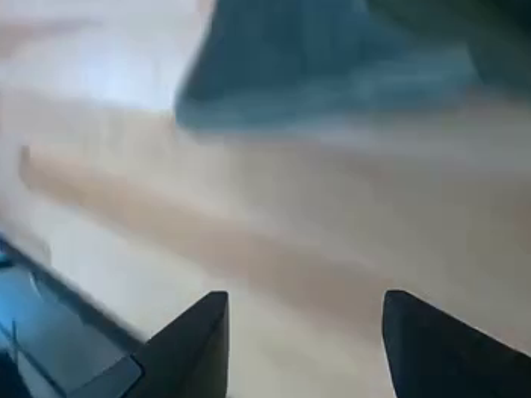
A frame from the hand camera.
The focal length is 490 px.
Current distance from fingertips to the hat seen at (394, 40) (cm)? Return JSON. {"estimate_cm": 9.3}
